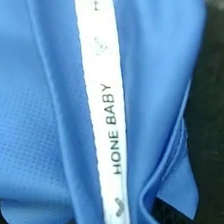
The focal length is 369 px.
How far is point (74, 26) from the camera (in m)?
0.12
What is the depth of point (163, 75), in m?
0.12
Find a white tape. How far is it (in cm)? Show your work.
Location: (100, 80)
Edges: (88, 104), (123, 100)
Size in pixels = sqrt((123 - 88)**2 + (104 - 100)**2) = 35 px
Physical size ~ 1.1 cm
Depth = focal length * physical size / size in pixels = 369 * 1.1 / 35 = 11.6 cm
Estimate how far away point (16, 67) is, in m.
0.15
